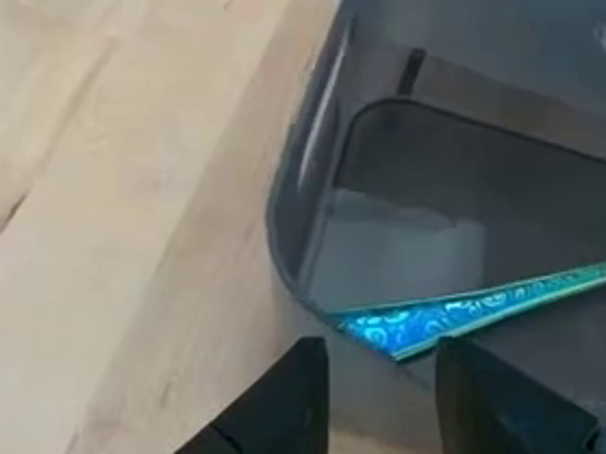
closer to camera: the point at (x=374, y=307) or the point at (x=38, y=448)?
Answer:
the point at (x=38, y=448)
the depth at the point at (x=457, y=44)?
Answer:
23.5 centimetres
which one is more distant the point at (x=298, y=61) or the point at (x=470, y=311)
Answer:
the point at (x=298, y=61)
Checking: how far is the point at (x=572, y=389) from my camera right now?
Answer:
20.7 centimetres
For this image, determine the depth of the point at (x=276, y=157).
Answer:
23.7 centimetres
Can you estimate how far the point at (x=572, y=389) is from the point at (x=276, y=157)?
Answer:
11.8 centimetres
